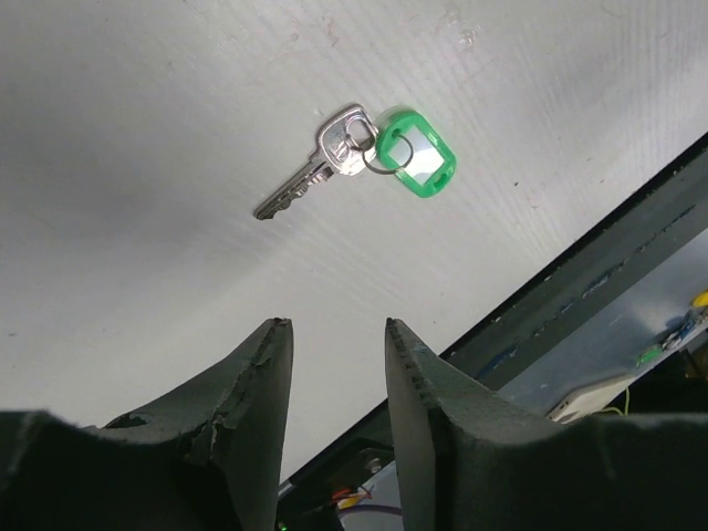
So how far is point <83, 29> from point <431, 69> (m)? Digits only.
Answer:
0.107
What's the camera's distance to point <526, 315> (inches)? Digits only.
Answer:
14.2
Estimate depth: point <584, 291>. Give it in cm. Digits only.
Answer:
38.1
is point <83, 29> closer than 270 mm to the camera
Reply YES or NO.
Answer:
YES
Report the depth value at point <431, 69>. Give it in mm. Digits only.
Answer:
167
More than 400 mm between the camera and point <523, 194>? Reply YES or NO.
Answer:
NO
